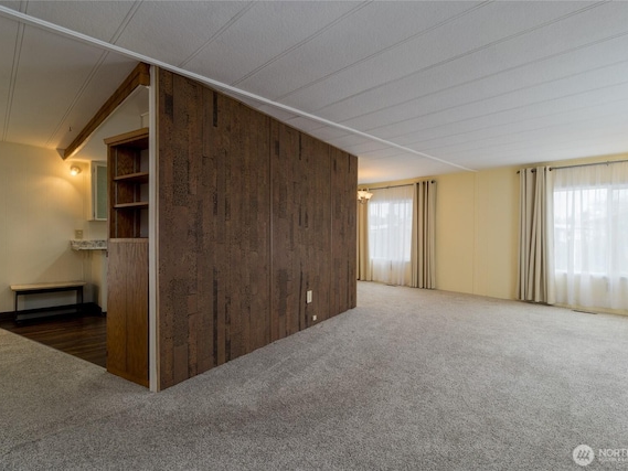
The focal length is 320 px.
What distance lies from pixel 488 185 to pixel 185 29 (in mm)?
5712

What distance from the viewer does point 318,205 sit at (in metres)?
4.12

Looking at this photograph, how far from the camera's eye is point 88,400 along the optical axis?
2.21 m

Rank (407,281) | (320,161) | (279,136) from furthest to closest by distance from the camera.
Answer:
(407,281) → (320,161) → (279,136)

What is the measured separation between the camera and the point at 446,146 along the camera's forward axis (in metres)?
4.29

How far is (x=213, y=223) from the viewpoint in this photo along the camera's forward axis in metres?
2.73

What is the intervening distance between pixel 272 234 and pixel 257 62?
65.3 inches

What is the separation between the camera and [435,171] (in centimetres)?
613

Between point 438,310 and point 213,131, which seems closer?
point 213,131

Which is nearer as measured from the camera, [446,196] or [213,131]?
[213,131]

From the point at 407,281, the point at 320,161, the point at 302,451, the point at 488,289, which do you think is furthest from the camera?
the point at 407,281

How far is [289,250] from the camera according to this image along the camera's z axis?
3.63 meters

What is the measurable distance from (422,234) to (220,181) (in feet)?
16.4

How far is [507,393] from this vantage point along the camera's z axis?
2.30 m

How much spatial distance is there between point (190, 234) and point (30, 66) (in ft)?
5.45

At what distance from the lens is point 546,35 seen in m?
1.86

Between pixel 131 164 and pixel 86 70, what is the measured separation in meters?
0.76

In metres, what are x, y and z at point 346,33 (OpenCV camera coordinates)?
(0.19, -1.19, 1.87)

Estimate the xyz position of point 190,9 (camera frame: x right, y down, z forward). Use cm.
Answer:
(-65, -119, 169)

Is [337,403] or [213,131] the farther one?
[213,131]

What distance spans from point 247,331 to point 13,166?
4.27 m

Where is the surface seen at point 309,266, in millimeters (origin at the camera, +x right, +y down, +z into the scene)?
(-51, 385, 3955)

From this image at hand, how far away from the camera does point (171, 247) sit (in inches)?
94.7
